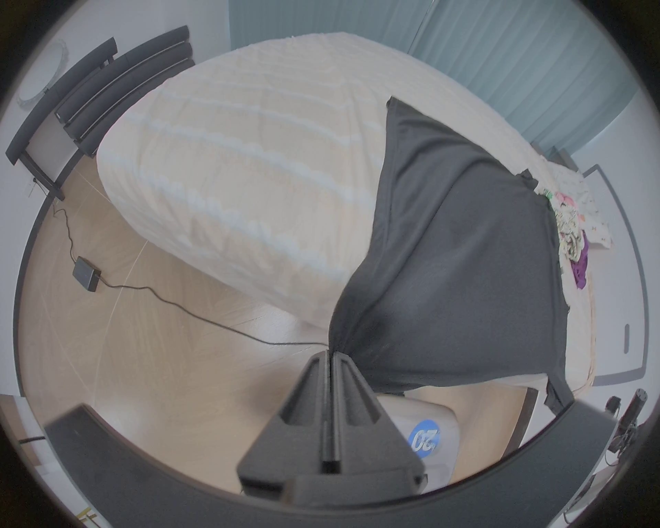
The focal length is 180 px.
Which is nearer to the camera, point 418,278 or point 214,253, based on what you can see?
point 418,278

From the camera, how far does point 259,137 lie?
0.565ft

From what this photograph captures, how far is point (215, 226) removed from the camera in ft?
0.520

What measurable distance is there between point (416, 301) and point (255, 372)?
20.69 inches

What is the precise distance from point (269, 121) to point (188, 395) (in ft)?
2.453

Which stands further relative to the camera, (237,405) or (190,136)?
(237,405)

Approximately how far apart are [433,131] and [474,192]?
140mm

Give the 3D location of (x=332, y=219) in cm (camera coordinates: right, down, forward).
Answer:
(0.3, -4.1, 16.1)

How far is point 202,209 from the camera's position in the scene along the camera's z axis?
154 mm

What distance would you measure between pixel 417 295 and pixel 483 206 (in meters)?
0.182

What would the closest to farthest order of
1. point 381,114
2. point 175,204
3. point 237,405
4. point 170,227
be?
point 175,204, point 170,227, point 381,114, point 237,405

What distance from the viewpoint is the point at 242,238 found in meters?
0.160

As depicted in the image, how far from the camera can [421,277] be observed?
17.2 cm

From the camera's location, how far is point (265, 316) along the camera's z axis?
527mm

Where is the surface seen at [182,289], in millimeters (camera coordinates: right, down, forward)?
(-491, 86, 494)

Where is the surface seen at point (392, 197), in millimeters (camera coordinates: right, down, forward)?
(67, -70, 177)

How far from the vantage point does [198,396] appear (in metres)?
0.410

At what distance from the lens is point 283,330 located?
526 millimetres

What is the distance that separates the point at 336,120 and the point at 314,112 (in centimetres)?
3.4

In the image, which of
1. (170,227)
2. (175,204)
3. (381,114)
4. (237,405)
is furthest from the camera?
(237,405)

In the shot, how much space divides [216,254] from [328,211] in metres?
0.143

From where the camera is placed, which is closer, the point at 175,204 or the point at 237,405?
the point at 175,204

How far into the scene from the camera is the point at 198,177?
15.2 cm
